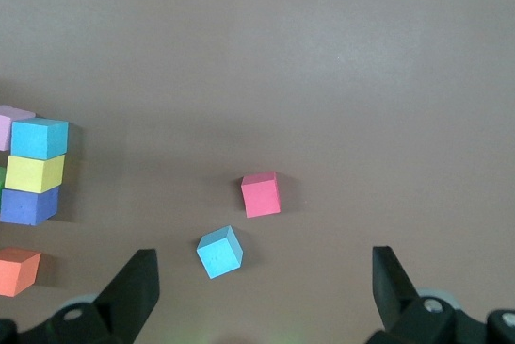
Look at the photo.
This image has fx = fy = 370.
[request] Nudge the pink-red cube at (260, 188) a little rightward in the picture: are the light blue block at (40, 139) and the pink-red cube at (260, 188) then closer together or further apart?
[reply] further apart
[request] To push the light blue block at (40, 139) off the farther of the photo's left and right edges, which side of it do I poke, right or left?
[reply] left
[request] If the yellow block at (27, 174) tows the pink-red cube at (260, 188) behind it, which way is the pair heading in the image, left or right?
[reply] left
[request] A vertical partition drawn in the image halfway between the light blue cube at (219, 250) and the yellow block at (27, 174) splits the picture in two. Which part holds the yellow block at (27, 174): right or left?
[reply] left
